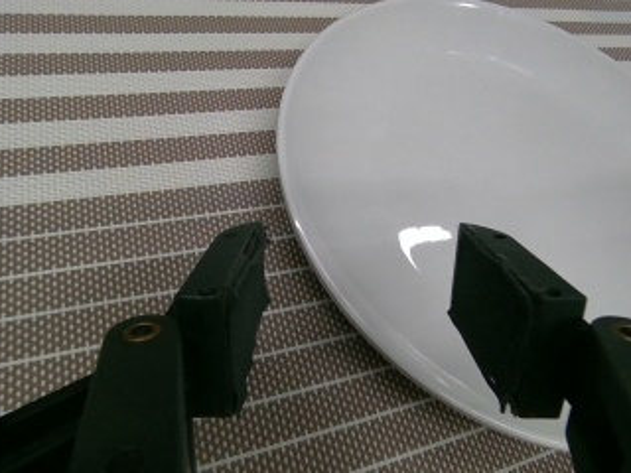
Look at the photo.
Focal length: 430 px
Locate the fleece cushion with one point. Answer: I'd need a view that shows the fleece cushion, and this one doesn't.
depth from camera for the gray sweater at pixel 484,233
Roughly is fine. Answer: I don't see any gray sweater in this image.
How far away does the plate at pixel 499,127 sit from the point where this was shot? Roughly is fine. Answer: around 19 cm
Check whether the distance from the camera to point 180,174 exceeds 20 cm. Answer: no
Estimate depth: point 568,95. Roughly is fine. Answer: around 21 cm
